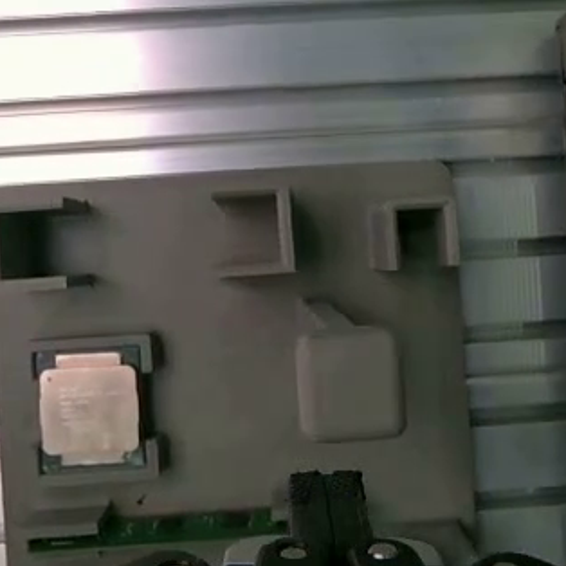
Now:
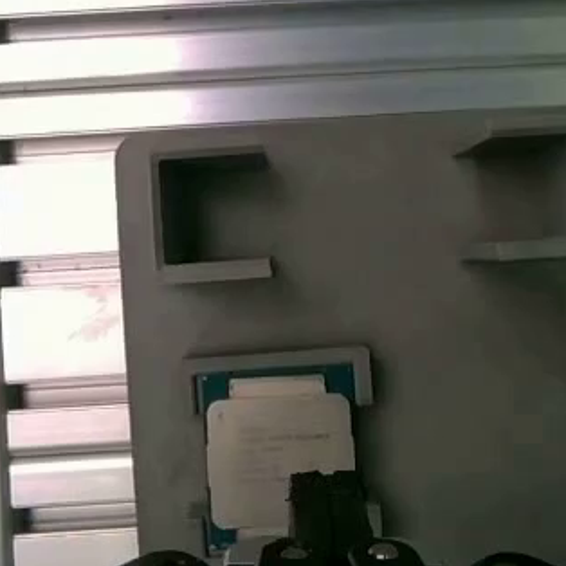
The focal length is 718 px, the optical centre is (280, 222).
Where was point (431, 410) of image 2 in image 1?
[203, 378]
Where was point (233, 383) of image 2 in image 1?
[58, 357]
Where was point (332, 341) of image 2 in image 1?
[134, 331]
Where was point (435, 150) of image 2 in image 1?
[206, 199]
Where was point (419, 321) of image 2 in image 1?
[194, 317]
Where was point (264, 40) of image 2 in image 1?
[92, 122]
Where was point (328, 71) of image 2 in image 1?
[137, 143]
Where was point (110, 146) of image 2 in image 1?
out of view
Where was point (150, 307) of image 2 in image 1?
[10, 307]
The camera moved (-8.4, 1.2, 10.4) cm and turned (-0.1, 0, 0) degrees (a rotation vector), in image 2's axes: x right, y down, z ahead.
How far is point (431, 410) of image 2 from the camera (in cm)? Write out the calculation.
Match in image 1: (203, 378)
Lens distortion: small
Without the rotation = (203, 378) rotated by (0.1, 0, 0) degrees = (203, 377)
Parallax in x = 203 - 431 = -228 px
Pixels from centre = 203 - 280 = -77 px
Depth = (focal length · move right - pixels from centre · move ahead) / parallax = (718 · (-8.4) - (-77) · 10.4) / (-228) = (-6031.2 - (-800.8)) / (-228) = -5230.4 / (-228) = 22.9 cm
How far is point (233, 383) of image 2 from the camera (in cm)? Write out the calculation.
Match in image 1: (58, 357)
Lens distortion: small
Without the rotation = (58, 357) rotated by (0.1, 0, 0) degrees = (58, 356)
Parallax in x = 58 - 233 = -175 px
Pixels from centre = 58 - 280 = -222 px
Depth = (focal length · move right - pixels from centre · move ahead) / parallax = (718 · (-8.4) - (-222) · 10.4) / (-175) = (-6031.2 - (-2308.8)) / (-175) = -3722.4 / (-175) = 21.3 cm
